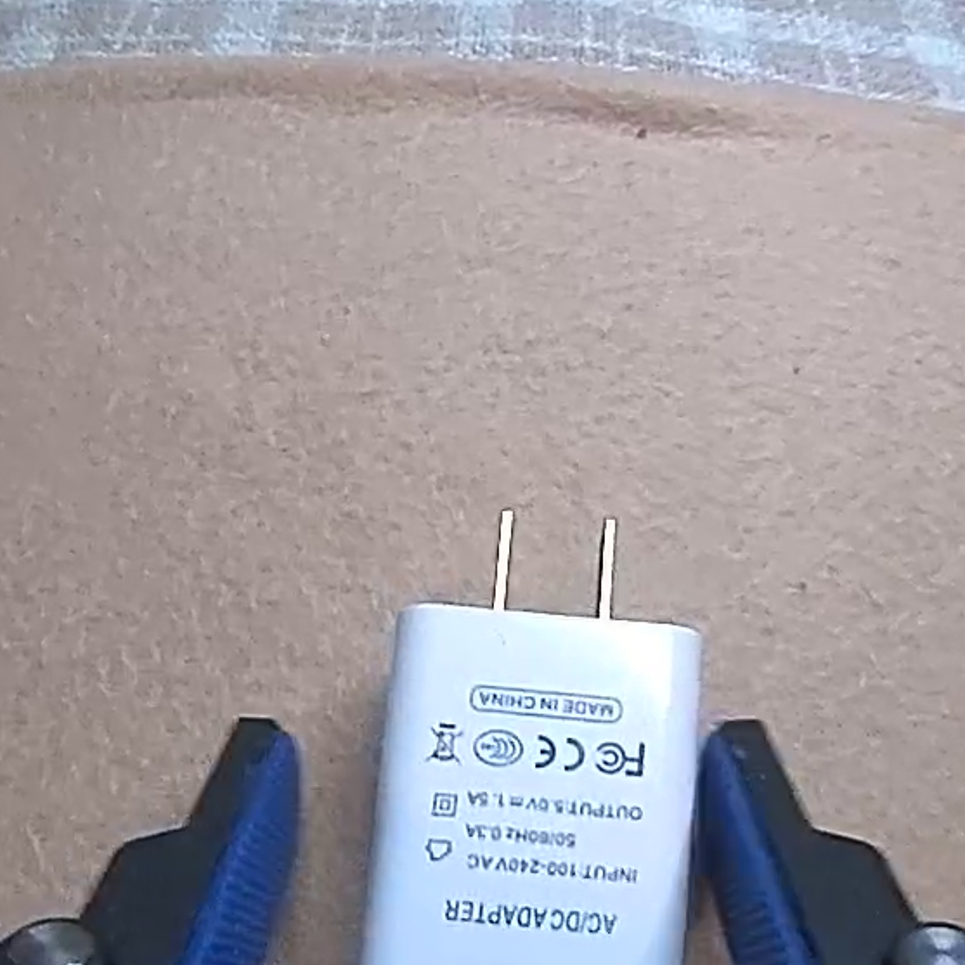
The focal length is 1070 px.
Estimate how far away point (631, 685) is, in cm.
11.3
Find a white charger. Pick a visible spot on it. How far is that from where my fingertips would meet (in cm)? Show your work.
Where the fingertips would meet: pixel (504, 761), depth ≈ 12.9 cm
White charger: pixel (541, 740), depth ≈ 11.0 cm
Ahead = object depth − fingertip depth = 11.0 − 12.9 = -1.9 cm
Right of the fingertips ≈ 0.4 cm
Down from the fingertips ≈ -0.8 cm
Straight-line distance = √(ahead² + right² + down²) = √((-1.9)² + 0.4² + (-0.8)²) = 2.1 cm
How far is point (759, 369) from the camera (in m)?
0.16
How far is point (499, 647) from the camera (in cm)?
11.5
